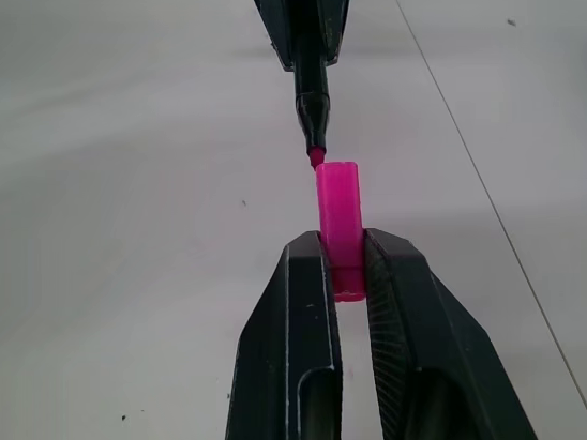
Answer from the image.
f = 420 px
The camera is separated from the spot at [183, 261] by 0.23 m.
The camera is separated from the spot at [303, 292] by 0.07 m.
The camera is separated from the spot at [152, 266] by 0.23 m.
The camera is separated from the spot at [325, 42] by 0.13 m.
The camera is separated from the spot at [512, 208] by 0.28 m.
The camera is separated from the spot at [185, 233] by 0.24 m.
